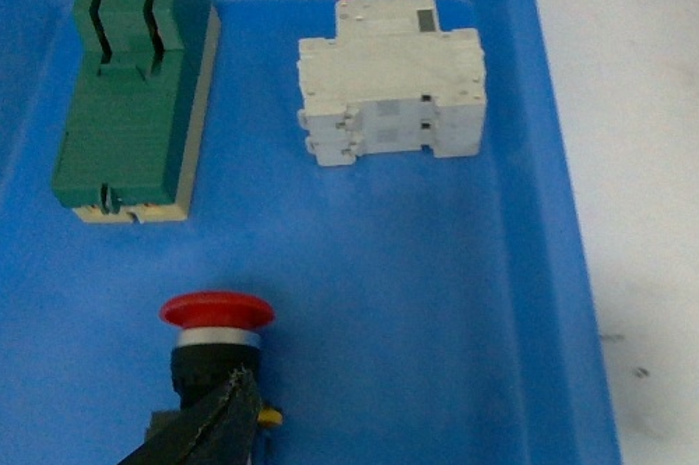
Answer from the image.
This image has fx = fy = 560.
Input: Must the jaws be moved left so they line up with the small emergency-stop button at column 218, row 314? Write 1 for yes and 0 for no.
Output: 1
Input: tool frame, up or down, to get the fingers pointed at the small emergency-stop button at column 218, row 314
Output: To aim directly at the small emergency-stop button at column 218, row 314, the end effector must shift, in its own frame, down.
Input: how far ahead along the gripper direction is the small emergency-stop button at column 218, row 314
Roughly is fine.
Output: The gripper's remaining advance to be level with the small emergency-stop button at column 218, row 314 is 7cm.
